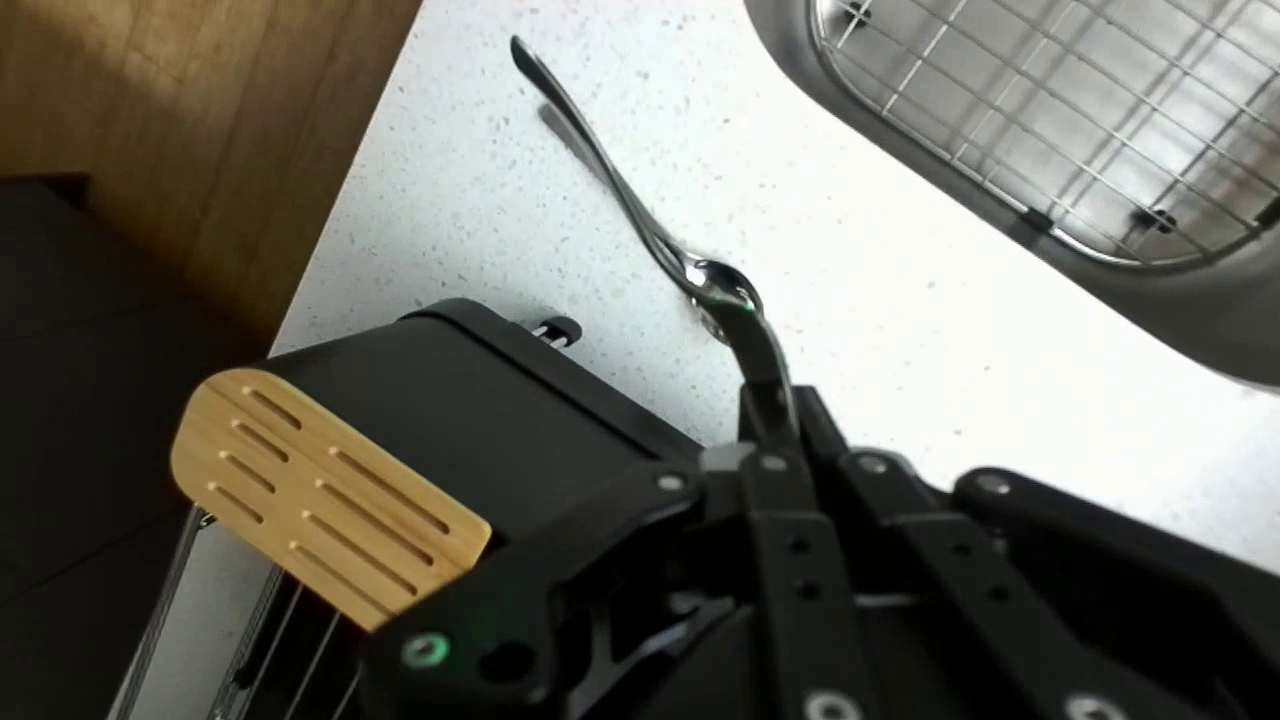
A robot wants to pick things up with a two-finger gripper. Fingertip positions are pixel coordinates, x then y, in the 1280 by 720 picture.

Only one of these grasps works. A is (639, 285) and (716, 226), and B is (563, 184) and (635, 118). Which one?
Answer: B

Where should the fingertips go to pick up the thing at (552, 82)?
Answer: [[581, 180], [627, 142]]

